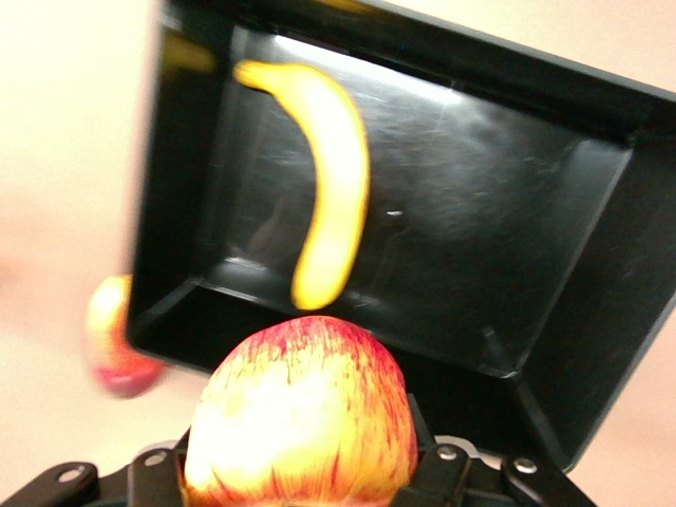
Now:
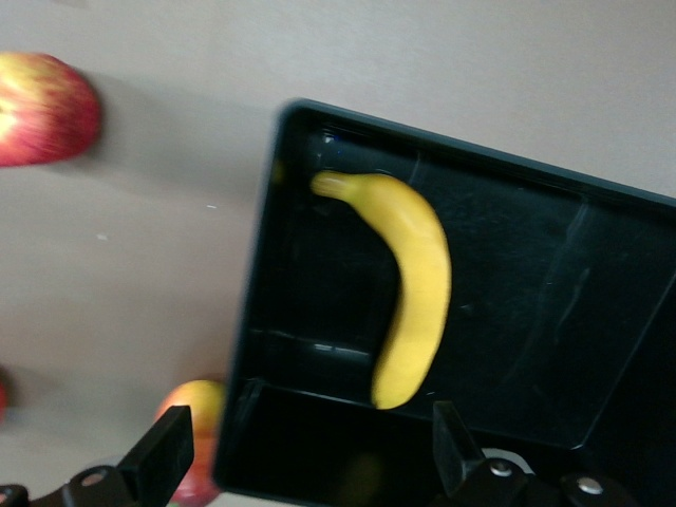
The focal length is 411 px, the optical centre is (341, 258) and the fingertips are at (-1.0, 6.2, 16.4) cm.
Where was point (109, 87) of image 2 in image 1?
out of view
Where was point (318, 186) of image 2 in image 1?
[242, 74]
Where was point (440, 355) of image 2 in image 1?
[370, 263]
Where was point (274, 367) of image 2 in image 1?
[209, 266]
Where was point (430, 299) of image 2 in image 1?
[344, 190]
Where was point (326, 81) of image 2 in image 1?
out of view
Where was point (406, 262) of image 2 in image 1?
[321, 154]
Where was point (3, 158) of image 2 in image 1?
out of view
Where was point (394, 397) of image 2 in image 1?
[311, 295]
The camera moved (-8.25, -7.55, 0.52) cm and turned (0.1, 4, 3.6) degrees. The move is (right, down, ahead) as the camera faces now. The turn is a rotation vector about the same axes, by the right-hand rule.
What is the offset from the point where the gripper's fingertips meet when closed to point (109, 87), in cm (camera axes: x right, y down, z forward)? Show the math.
Match in image 1: out of view, so can't triangulate
Depth by eye: about 27.6 cm
Right of the camera: about -15.8 cm
Down from the camera: about -11.6 cm
From the fingertips = (right, down, depth) - fingertips = (-15.8, -11.6, 27.6) - (-1.0, 6.2, 16.4) = (-14.8, -17.8, 11.2) cm
Would closing now pinch that exact spot? no
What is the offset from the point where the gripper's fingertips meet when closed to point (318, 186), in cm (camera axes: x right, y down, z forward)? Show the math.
Match in image 1: (242, 74)
Lens distortion: small
Without the rotation = (242, 74) rotated by (-0.1, -4, -3.6) degrees = (200, 79)
Disparity in x = 200 - 318 = -118 px
Pixels from centre = 200 - 341 = -141 px
Depth = (focal length * move right - pixels from centre * move ahead) / disparity = (411 * (-8.25) - (-141) * 0.52) / (-118) = (-3390.75 - (-73.32)) / (-118) = -3317.43 / (-118) = 28.1 cm
Right of the camera = (x - centre x) * depth / focal length = (318 - 341) * 28.1 / 411 = -1.6 cm
Down from the camera = (y - centre y) * depth / focal length = (186 - 258) * 28.1 / 411 = -4.9 cm
From the fingertips = (right, down, depth) - fingertips = (-1.6, -4.9, 28.1) - (-1.0, 6.2, 16.4) = (-0.6, -11.1, 11.7) cm
Would closing now pinch that exact spot? no
